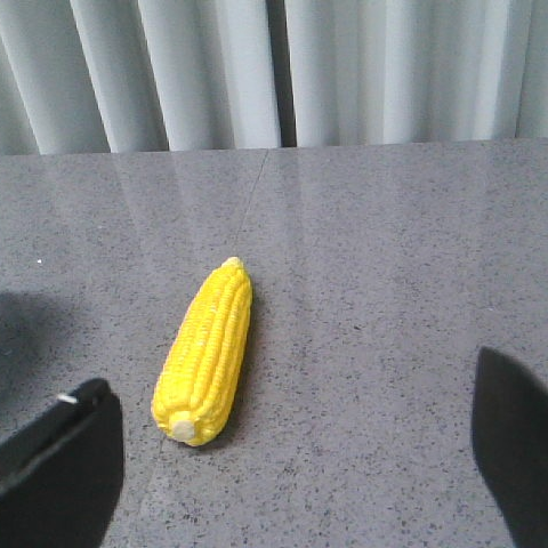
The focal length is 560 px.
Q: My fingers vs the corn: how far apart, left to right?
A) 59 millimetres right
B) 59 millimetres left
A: B
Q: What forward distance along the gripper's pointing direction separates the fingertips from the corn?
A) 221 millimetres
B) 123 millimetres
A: A
